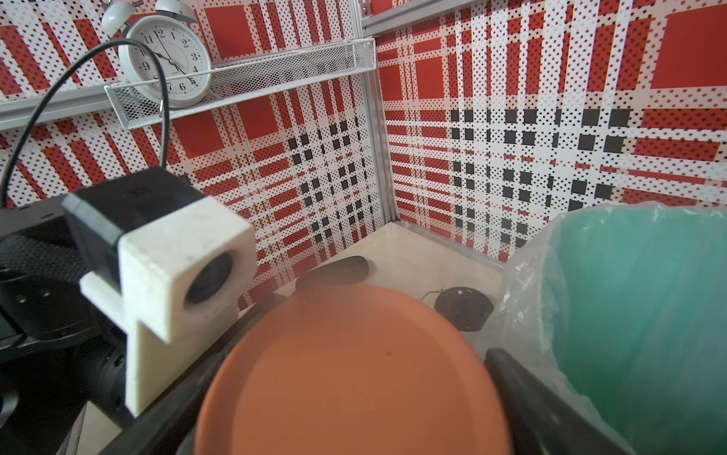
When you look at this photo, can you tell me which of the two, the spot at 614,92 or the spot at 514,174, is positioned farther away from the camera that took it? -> I think the spot at 514,174.
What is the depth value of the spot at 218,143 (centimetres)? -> About 52.0 cm from the camera.
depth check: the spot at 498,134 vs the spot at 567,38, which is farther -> The spot at 498,134.
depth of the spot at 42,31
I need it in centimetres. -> I'd say 34.9 cm.
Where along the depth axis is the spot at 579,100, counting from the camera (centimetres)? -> Looks like 39.2 cm.
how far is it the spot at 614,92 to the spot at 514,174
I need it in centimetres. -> approx 17.6 cm
